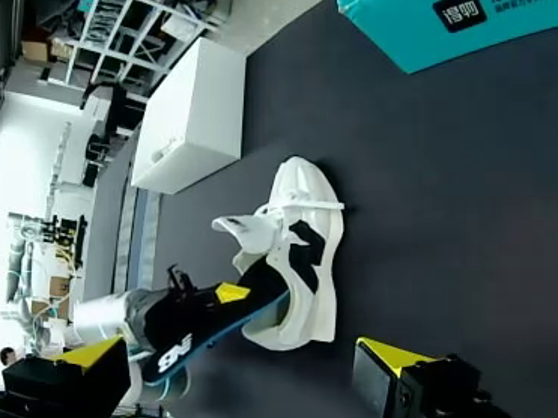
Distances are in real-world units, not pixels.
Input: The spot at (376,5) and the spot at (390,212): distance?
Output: 0.257 m
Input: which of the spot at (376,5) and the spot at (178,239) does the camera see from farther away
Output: the spot at (178,239)
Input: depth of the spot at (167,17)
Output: 3.056 m
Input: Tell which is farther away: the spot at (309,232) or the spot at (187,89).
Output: the spot at (187,89)
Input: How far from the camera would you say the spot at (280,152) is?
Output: 0.593 m
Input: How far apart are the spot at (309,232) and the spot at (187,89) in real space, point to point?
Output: 0.520 m
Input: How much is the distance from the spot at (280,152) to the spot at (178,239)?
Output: 0.450 m
